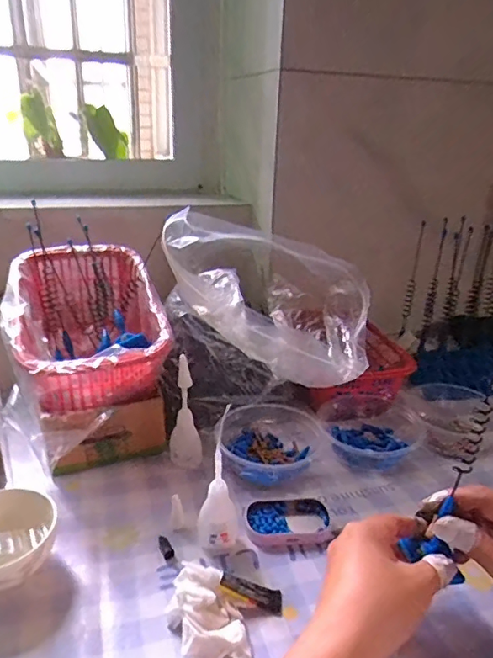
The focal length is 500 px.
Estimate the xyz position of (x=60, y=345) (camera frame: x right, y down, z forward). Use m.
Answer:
(-0.220, 0.019, 0.590)

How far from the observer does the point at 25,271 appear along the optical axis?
588 mm

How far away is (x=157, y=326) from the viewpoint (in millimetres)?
545

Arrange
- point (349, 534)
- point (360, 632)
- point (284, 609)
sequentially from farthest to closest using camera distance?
point (284, 609) > point (349, 534) > point (360, 632)

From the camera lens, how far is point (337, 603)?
0.303 meters

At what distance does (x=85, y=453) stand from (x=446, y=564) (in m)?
0.359

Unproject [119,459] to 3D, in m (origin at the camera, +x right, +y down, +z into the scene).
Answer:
(-0.138, 0.142, 0.542)

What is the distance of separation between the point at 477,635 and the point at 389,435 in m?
0.233

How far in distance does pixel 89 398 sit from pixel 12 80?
0.815 m

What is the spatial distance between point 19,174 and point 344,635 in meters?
0.912

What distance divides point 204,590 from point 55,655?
0.364ft

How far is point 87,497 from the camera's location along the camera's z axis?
1.609 feet

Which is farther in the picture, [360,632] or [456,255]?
[456,255]

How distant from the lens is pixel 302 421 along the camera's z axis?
0.567 metres

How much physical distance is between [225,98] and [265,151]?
197mm

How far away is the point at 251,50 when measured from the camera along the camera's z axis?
745 millimetres

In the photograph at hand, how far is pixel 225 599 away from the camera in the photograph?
383 mm

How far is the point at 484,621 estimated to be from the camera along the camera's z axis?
1.255ft

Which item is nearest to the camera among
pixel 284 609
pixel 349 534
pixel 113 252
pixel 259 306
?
pixel 349 534

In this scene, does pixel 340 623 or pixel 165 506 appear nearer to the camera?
pixel 340 623

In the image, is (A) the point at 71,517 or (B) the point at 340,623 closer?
(B) the point at 340,623

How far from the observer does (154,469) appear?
535 mm

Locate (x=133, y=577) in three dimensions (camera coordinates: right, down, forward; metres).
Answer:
(-0.094, 0.206, 0.412)
